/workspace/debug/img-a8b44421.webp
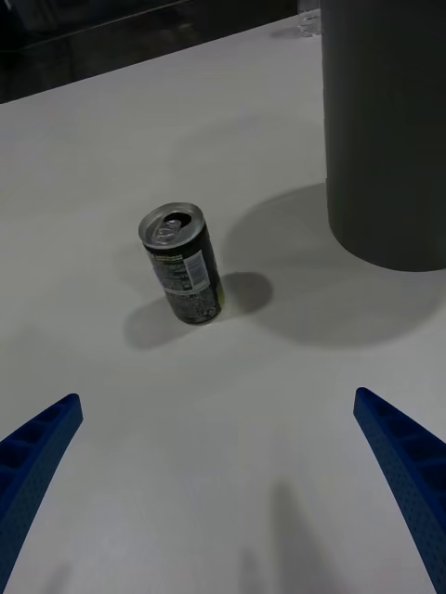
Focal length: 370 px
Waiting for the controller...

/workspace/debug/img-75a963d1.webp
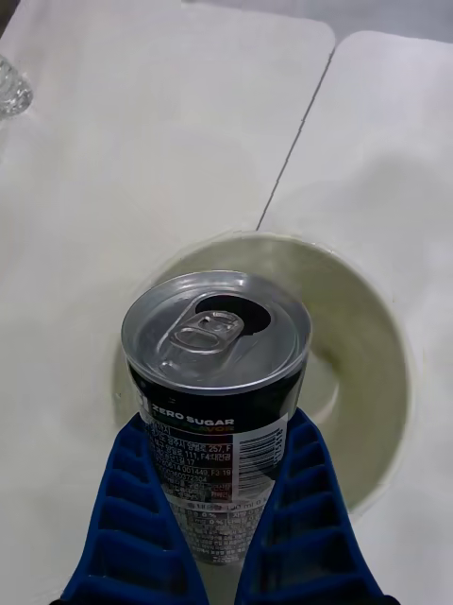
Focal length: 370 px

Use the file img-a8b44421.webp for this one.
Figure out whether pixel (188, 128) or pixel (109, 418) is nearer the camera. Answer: Pixel (109, 418).
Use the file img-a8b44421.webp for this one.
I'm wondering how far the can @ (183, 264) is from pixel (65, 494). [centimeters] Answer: 19.5 cm.
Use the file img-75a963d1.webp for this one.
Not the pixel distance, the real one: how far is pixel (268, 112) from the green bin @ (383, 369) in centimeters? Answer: 43.6 cm.
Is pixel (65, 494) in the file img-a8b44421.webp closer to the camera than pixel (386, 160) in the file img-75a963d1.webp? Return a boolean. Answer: True
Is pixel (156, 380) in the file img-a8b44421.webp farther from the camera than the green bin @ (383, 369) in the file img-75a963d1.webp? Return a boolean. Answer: True
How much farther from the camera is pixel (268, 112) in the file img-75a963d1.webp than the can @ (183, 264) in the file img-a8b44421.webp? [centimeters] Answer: 26.5 cm.
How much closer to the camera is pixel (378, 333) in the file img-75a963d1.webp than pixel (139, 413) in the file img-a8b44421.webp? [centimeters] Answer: 4.1 cm.
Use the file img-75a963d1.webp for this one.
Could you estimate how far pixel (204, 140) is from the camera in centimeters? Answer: 55.8 cm.
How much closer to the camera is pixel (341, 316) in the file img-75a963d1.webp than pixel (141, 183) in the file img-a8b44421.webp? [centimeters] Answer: 20.1 cm.
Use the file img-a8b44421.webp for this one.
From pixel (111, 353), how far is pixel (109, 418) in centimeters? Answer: 6.4 cm.
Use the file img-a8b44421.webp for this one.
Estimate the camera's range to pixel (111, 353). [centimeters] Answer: 34.4 cm.
